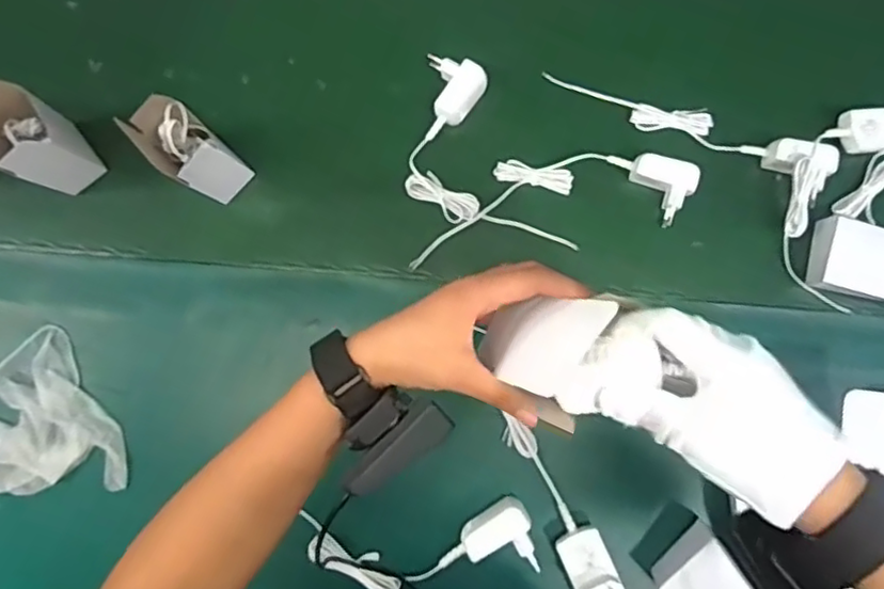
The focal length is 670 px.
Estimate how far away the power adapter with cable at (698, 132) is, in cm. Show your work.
Opposite edges: (544, 79), (839, 163)
Actual size ≈ 29.6 cm
Apparent size = sqrt((839 - 544)^2 + (163 - 79)^2) = 307 px
Depth = focal length * actual size / apparent size = 670 * 29.6 / 307 = 64.6 cm
